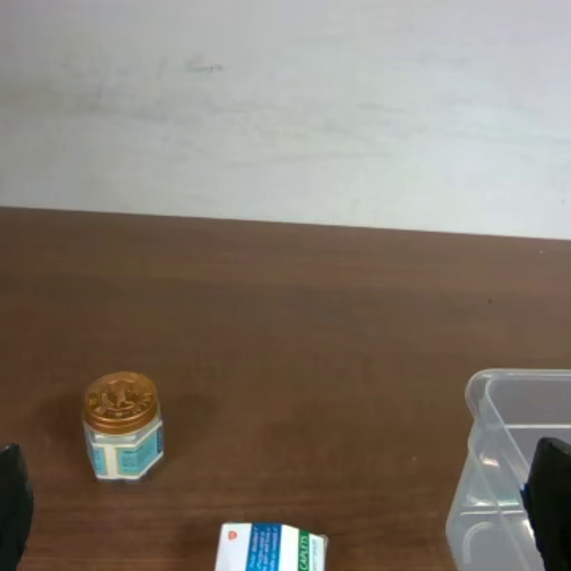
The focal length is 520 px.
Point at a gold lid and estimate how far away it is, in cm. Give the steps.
Pixel: (121, 397)
Endpoints: (84, 402), (157, 402)
Apparent size = 157 - 84 = 73 px
Actual size ≈ 3.8 cm
Depth = focal length · actual size / apparent size = 520 · 3.8 / 73 = 27.1 cm
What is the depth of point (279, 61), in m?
0.550
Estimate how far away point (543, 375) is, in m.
0.246
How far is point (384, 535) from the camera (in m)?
0.278
